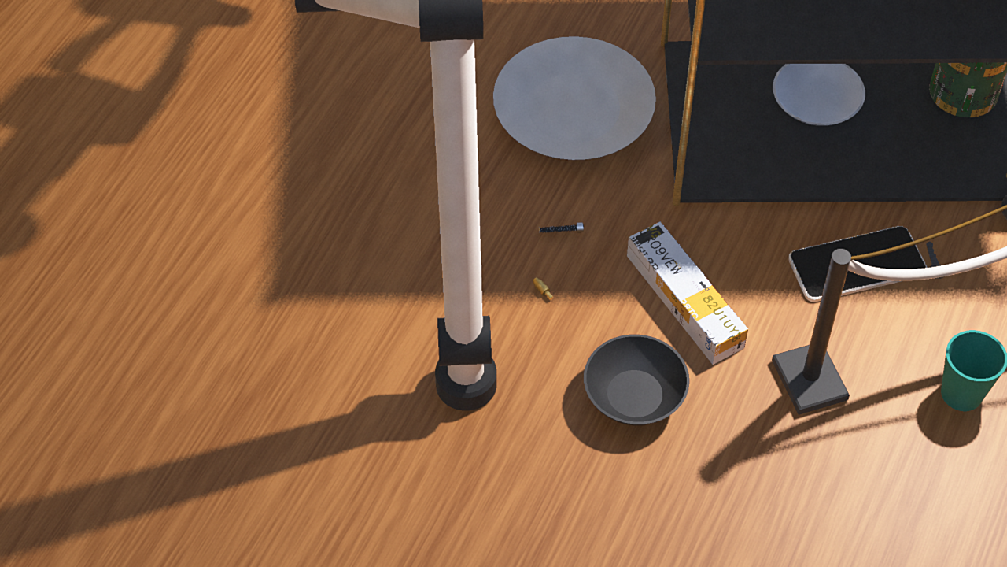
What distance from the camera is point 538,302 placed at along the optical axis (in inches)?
81.47

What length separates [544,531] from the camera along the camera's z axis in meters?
1.897

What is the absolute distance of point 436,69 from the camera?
1633mm

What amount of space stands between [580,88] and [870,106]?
36.6 centimetres

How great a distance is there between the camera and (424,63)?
2286 mm

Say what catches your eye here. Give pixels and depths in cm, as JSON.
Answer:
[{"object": "phone", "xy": [819, 257], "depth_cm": 209.4}, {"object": "bowl", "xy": [636, 379], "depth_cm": 200.2}]

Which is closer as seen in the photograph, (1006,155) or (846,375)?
(846,375)

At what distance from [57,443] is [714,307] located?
0.754 meters

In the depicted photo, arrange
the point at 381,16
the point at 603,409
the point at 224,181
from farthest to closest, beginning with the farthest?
the point at 224,181 → the point at 603,409 → the point at 381,16

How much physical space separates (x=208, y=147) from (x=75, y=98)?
195 millimetres

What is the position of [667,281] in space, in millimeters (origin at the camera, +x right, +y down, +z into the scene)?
(189, -2, 2036)

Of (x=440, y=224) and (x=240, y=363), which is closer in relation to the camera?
(x=440, y=224)

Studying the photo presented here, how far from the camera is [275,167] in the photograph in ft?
7.177

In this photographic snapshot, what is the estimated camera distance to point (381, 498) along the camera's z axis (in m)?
1.921

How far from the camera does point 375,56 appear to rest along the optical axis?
229.3 centimetres

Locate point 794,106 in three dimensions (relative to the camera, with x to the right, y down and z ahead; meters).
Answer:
(0.366, -0.223, 2.226)

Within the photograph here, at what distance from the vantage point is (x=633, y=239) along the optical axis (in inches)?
81.54

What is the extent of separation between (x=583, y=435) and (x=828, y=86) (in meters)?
0.599
